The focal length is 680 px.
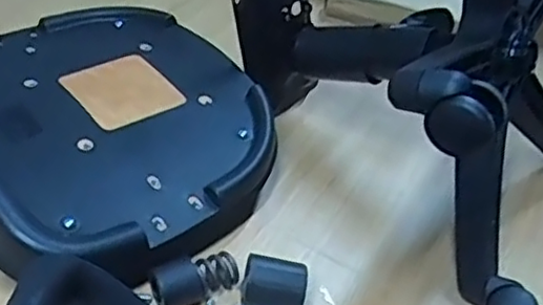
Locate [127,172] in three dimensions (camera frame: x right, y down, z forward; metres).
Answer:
(-0.166, 0.023, 0.775)

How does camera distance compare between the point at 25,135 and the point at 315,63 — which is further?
the point at 315,63

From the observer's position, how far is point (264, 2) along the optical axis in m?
0.926

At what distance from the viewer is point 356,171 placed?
0.944 m

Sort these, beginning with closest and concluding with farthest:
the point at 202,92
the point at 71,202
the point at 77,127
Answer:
the point at 71,202 < the point at 77,127 < the point at 202,92

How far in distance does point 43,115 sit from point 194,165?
19.4 cm

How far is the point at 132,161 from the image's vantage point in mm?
788

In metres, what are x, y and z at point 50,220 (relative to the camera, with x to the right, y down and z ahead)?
(-0.231, 0.072, 0.695)

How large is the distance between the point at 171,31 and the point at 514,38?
46.6 centimetres

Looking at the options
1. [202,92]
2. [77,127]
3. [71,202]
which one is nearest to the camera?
[71,202]

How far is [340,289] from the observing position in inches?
30.79

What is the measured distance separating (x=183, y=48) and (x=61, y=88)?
0.196m

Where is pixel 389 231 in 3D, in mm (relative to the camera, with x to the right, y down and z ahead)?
(146, 99, 869)

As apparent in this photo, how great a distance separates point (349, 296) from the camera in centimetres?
77.9

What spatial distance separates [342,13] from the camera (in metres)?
1.259

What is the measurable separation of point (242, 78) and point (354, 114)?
7.27 inches

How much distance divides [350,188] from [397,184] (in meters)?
0.063

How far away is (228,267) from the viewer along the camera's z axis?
740 mm

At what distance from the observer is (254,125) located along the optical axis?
0.858m

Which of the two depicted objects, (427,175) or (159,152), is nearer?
(159,152)

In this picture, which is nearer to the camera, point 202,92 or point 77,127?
point 77,127

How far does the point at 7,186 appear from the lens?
2.275 feet

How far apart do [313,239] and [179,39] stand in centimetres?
35.9
